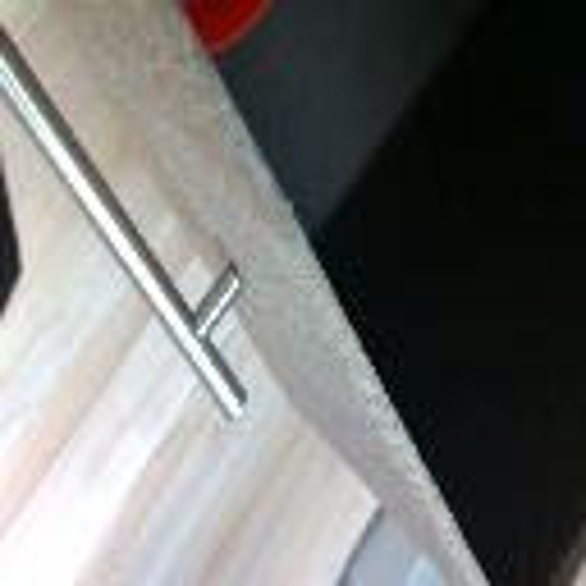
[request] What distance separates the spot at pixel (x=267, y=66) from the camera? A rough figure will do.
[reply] Around 32 cm.
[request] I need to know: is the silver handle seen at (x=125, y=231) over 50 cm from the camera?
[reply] Nope.
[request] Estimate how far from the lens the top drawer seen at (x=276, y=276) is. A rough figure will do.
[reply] Around 17 cm.
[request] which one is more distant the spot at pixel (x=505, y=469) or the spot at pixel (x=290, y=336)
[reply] The spot at pixel (x=505, y=469) is deeper.
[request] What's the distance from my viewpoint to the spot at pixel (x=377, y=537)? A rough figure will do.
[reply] 72 cm.
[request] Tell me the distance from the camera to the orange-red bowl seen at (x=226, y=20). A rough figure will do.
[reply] About 26 cm from the camera.
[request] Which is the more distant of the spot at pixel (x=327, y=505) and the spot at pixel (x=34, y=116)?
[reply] The farther one is the spot at pixel (x=327, y=505).
